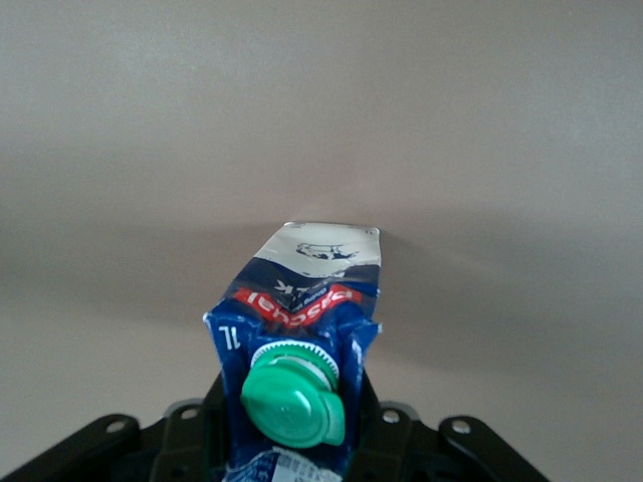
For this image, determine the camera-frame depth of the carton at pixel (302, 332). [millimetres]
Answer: about 138 millimetres
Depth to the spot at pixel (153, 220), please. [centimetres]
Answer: about 31.6 centimetres
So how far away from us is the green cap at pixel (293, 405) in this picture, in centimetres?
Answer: about 12.4 centimetres
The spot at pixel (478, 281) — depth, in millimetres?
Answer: about 313 millimetres
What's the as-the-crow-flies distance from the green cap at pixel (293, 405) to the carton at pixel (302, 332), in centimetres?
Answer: about 2.5 centimetres
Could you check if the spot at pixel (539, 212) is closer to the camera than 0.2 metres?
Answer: no
